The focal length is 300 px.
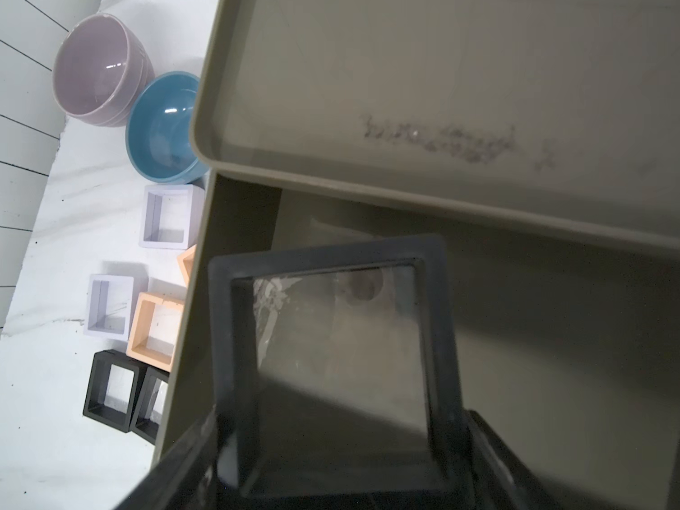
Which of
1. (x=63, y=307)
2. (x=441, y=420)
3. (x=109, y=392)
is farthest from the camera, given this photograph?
(x=63, y=307)

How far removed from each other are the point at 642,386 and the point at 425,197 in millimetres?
116

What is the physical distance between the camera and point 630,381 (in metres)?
0.12

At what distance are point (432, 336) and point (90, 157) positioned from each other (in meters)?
0.50

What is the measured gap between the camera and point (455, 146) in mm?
90

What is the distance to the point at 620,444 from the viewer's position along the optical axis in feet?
0.38

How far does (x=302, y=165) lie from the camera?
10.0 centimetres

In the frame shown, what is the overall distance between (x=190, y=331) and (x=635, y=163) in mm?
152

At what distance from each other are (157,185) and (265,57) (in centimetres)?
32.9

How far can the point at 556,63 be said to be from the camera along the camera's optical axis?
86mm

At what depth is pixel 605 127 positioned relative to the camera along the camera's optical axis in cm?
8.1

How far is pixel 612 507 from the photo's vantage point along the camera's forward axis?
0.380 ft

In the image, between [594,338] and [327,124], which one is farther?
[594,338]

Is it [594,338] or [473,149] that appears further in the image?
[594,338]

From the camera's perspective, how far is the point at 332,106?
0.327 ft

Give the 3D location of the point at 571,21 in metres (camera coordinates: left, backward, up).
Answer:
(-0.066, -0.086, 0.062)

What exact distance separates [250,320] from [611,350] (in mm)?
140

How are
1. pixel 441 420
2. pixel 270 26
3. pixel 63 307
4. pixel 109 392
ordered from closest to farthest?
pixel 441 420, pixel 270 26, pixel 109 392, pixel 63 307

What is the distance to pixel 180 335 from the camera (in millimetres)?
119

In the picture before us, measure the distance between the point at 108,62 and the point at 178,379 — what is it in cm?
43.7

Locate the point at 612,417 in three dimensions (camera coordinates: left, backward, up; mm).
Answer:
(-107, -118, -59)

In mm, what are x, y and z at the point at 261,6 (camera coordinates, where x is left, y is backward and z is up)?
(28, -108, 82)

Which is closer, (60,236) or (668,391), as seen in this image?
(668,391)
